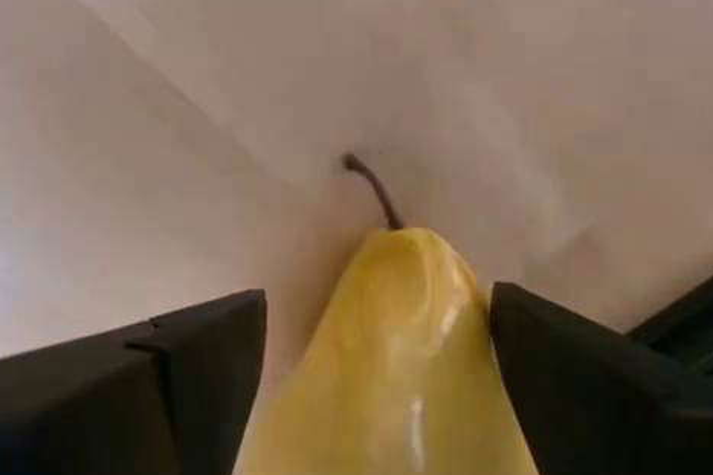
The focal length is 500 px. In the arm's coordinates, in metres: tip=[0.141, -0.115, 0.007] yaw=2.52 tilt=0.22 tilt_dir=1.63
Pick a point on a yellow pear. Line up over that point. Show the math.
Yellow pear: pixel (399, 371)
Where the gripper would land: (374, 319)
Gap right in the picture ≈ 0.003 m
Gap up in the picture ≈ -0.005 m
Picture right, in the arm's axes = (cos(yaw), sin(yaw)) = (cos(2.52), sin(2.52)) = (-0.813, 0.582)
Picture up, in the arm's axes = (-sin(yaw), cos(yaw)) = (-0.582, -0.813)
Move = gap right × picture right + gap up × picture up = 0.003 × (-0.813, 0.582) + (-0.005) × (-0.582, -0.813) = (0.000, 0.006) m
Goal = tip + move = (0.141, -0.115) + (0.000, 0.006) = (0.141, -0.109) m
Length of the move = √(0.000² + 0.006²) = 0.006 m
Lined up before moving (within 0.02 m)? 0.006 < 0.02, so yes
